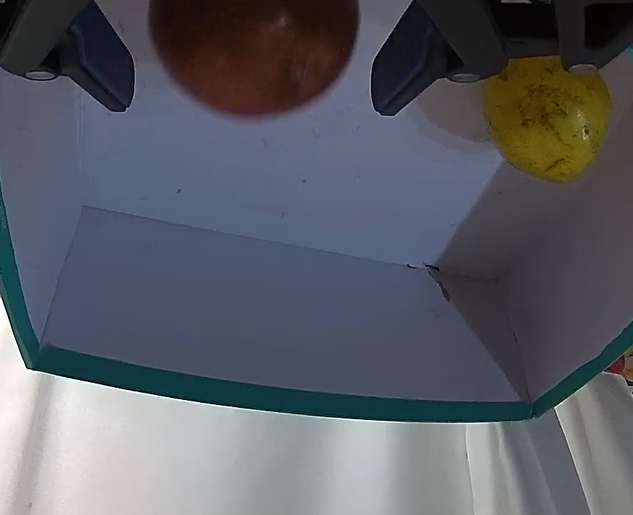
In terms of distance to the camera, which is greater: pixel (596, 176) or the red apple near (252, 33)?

pixel (596, 176)

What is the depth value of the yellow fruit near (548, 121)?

around 19.9 centimeters

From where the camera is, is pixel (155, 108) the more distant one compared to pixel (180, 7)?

yes

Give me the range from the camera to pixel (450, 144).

around 27.0 centimeters

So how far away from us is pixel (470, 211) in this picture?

around 30.8 centimeters

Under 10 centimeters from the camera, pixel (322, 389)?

no

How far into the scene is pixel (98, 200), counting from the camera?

around 28.2 centimeters

